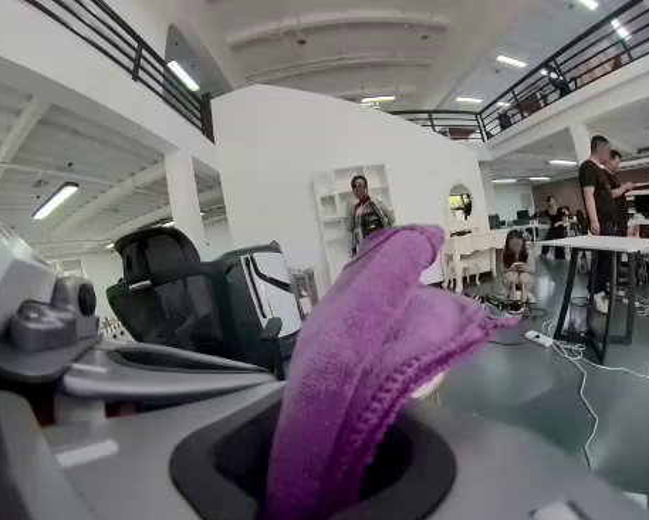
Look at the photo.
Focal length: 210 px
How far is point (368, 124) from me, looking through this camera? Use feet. 9 ft
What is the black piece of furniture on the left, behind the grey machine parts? Chair
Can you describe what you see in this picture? A purple cloth is held up close to the camera in a large white room with an office chair, several people, tables and an upper level with black railings.
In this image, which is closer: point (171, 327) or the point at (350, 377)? the point at (350, 377)
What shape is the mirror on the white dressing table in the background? Oval, upright
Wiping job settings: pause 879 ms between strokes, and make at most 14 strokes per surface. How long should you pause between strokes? I should pause for 879 ms between strokes.
